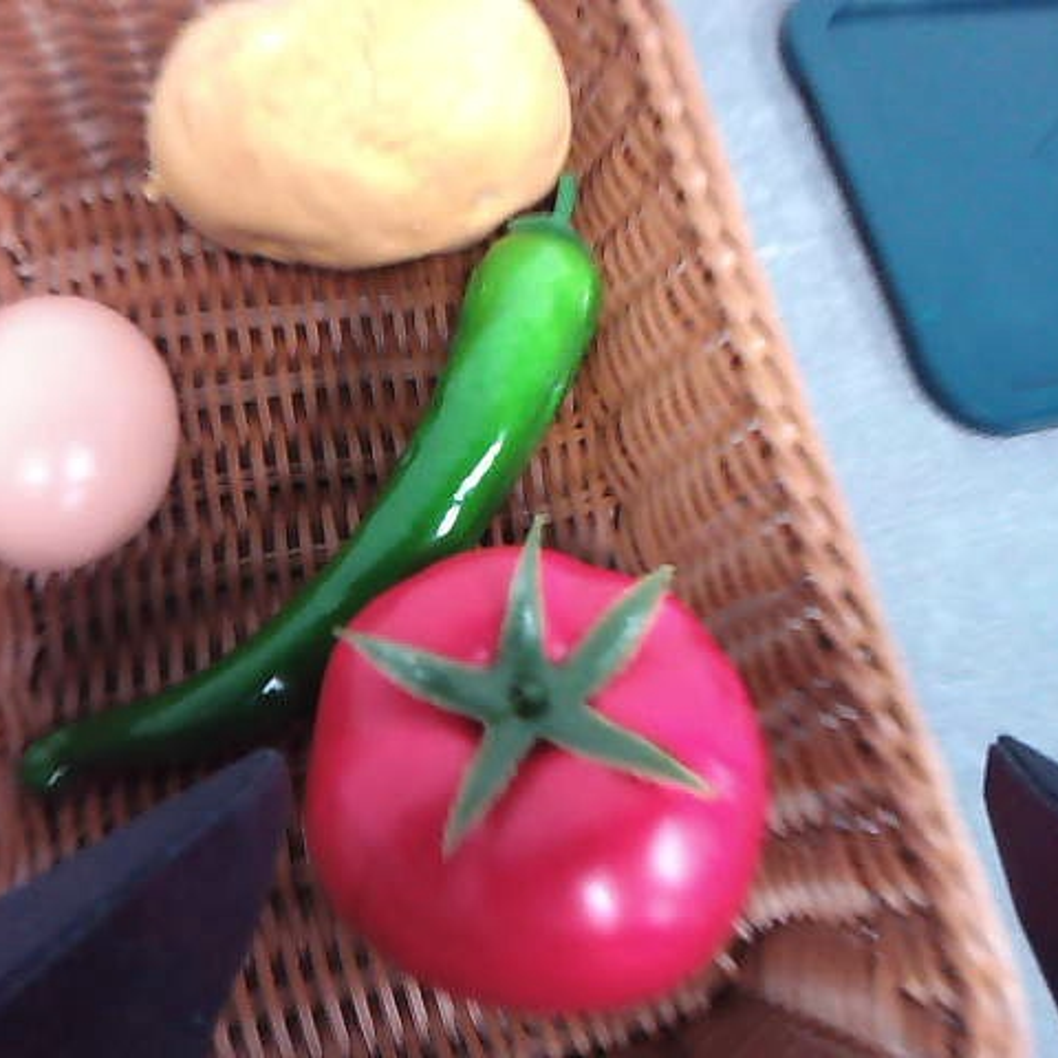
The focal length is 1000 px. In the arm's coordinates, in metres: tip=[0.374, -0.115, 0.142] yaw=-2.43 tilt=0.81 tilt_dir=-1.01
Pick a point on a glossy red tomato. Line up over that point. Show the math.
Glossy red tomato: pixel (538, 781)
Where the gripper would land: (615, 813)
Gap right in the image ≈ -0.012 m
Gap up in the image ≈ 0.005 m
Image right, in the arm's axes = (cos(yaw), sin(yaw)) = (cos(-2.43), sin(-2.43)) = (-0.757, -0.653)
Image up, in the arm's axes = (-sin(yaw), cos(yaw)) = (0.653, -0.757)
Move = gap right * image right + gap up * image up = -0.012 * (-0.757, -0.653) + 0.005 * (0.653, -0.757) = (0.012, 0.004) m
Target = tip + move = (0.374, -0.115) + (0.012, 0.004) = (0.386, -0.111) m
Distance to move = sqrt(0.012^2 + 0.004^2) = 0.013 m
Lined up to begin with (within 0.02 m)? 0.013 < 0.02, so yes
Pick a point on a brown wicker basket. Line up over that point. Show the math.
Brown wicker basket: pixel (801, 532)
Where the gripper would land: (615, 813)
Gap right in the image ≈ 0.038 m
Gap up in the image ≈ 0.057 m
Image right, in the arm's axes = (cos(yaw), sin(yaw)) = (cos(-2.43), sin(-2.43)) = (-0.757, -0.653)
Image up, in the arm's axes = (-sin(yaw), cos(yaw)) = (0.653, -0.757)
Move = gap right * image right + gap up * image up = 0.038 * (-0.757, -0.653) + 0.057 * (0.653, -0.757) = (0.008, -0.068) m
Target = tip + move = (0.374, -0.115) + (0.008, -0.068) = (0.382, -0.183) m
Distance to move = sqrt(0.008^2 + (-0.068)^2) = 0.068 m
Lined up to begin with (within 0.02 m)? 0.068 >= 0.02, so no
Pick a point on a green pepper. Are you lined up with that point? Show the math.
Green pepper: pixel (437, 472)
Where the gripper would land: (615, 813)
Gap right in the image ≈ -0.034 m
Gap up in the image ≈ 0.075 m
Image right, in the arm's axes = (cos(yaw), sin(yaw)) = (cos(-2.43), sin(-2.43)) = (-0.757, -0.653)
Image up, in the arm's axes = (-sin(yaw), cos(yaw)) = (0.653, -0.757)
Move = gap right * image right + gap up * image up = -0.034 * (-0.757, -0.653) + 0.075 * (0.653, -0.757) = (0.075, -0.035) m
Target = tip + move = (0.374, -0.115) + (0.075, -0.035) = (0.449, -0.150) m
Distance to move = sqrt(0.075^2 + (-0.035)^2) = 0.083 m
Lined up (within 0.02 m)? 0.083 >= 0.02, so no
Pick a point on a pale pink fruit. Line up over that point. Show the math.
Pale pink fruit: pixel (51, 430)
Where the gripper would land: (615, 813)
Gap right in the image ≈ -0.104 m
Gap up in the image ≈ 0.072 m
Image right, in the arm's axes = (cos(yaw), sin(yaw)) = (cos(-2.43), sin(-2.43)) = (-0.757, -0.653)
Image up, in the arm's axes = (-sin(yaw), cos(yaw)) = (0.653, -0.757)
Move = gap right * image right + gap up * image up = -0.104 * (-0.757, -0.653) + 0.072 * (0.653, -0.757) = (0.126, 0.013) m
Target = tip + move = (0.374, -0.115) + (0.126, 0.013) = (0.500, -0.102) m
Distance to move = sqrt(0.126^2 + 0.013^2) = 0.127 m
Lined up to begin with (within 0.02 m)? 0.127 >= 0.02, so no
